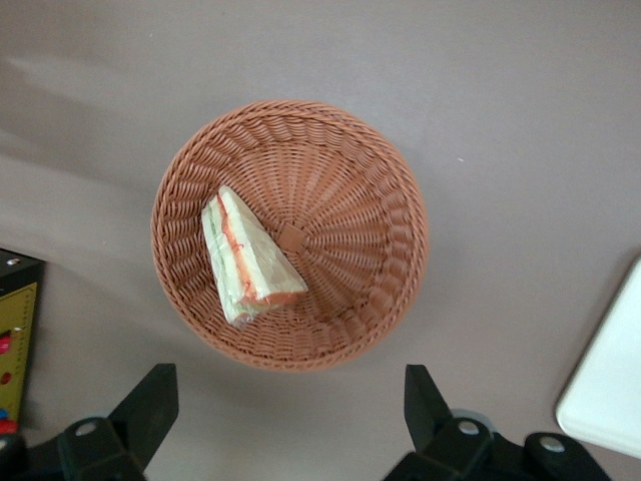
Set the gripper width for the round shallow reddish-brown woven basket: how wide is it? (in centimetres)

28.8 centimeters

